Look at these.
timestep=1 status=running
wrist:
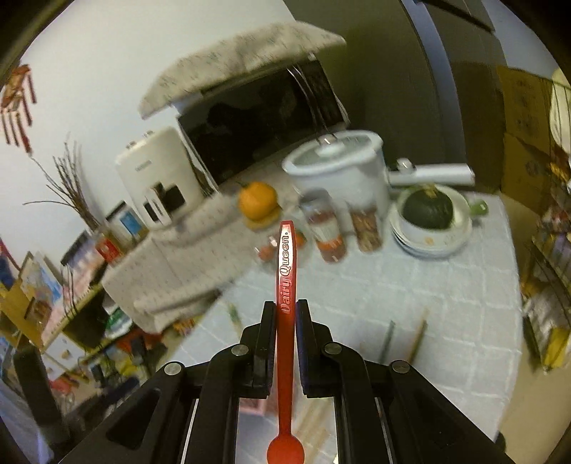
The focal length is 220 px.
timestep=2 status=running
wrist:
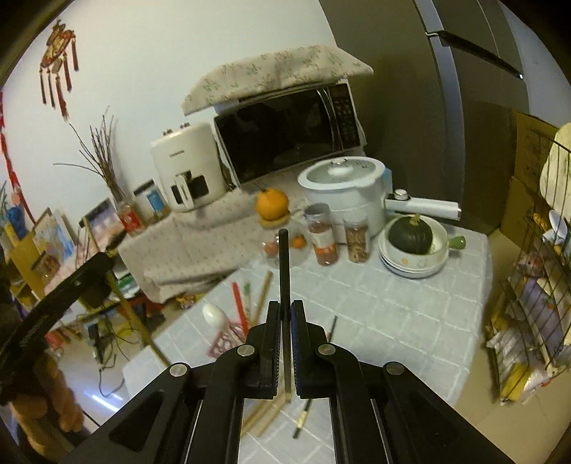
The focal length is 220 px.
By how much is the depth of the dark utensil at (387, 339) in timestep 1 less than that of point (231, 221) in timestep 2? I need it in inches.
18.8
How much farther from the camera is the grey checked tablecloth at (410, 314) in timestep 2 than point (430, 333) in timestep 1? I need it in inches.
4.1
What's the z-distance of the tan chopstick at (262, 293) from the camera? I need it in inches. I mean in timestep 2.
20.5
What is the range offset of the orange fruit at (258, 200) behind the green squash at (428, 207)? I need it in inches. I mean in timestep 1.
4.0
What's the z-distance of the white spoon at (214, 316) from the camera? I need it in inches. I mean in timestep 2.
13.3
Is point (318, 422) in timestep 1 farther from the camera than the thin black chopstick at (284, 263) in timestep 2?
yes
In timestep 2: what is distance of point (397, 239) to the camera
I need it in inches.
16.2
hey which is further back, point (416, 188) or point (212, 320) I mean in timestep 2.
point (416, 188)
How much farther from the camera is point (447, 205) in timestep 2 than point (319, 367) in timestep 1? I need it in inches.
13.4
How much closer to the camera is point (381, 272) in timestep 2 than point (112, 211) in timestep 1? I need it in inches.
3.3
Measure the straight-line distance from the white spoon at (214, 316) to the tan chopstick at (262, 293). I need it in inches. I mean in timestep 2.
7.6
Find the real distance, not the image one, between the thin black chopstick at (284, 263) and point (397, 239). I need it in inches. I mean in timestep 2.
14.4
